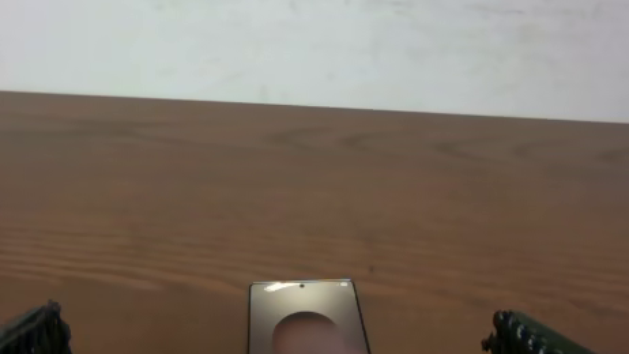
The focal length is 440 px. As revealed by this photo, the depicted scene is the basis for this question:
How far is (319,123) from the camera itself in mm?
583

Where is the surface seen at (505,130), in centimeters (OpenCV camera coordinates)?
(25.3, -6.2, 60.1)

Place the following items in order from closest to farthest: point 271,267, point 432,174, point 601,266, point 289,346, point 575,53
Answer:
1. point 289,346
2. point 271,267
3. point 601,266
4. point 432,174
5. point 575,53

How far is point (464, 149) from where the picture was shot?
547 millimetres

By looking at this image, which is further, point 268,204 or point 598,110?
point 598,110

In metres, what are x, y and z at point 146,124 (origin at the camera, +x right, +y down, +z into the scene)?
(-0.214, -0.067, 0.549)

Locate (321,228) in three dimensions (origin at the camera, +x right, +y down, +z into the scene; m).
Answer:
(0.006, 0.046, 0.398)

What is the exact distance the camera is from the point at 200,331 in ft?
0.96

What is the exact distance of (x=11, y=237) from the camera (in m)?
0.35

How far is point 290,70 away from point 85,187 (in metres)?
0.31

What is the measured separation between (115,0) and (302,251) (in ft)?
1.41

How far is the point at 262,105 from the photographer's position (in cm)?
62.0

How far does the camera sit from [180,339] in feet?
0.94

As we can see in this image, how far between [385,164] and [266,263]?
208 mm

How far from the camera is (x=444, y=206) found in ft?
1.44

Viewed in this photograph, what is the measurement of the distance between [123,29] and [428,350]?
536 mm

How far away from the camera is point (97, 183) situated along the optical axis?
43.2 cm

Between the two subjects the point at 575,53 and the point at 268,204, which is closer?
the point at 268,204

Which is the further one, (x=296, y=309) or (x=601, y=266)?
(x=601, y=266)

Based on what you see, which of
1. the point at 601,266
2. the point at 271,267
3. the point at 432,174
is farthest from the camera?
the point at 432,174

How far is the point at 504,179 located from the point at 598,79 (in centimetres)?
25.3

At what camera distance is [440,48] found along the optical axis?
1.922ft

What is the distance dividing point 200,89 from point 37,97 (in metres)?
0.23
